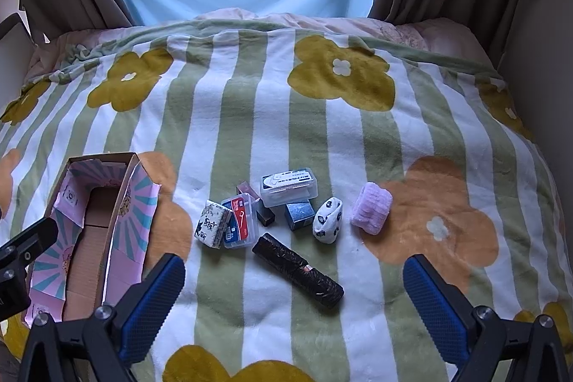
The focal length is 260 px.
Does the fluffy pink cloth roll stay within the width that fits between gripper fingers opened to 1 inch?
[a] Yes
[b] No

[b] No

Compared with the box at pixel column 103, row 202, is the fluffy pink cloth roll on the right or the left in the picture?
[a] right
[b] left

[a] right

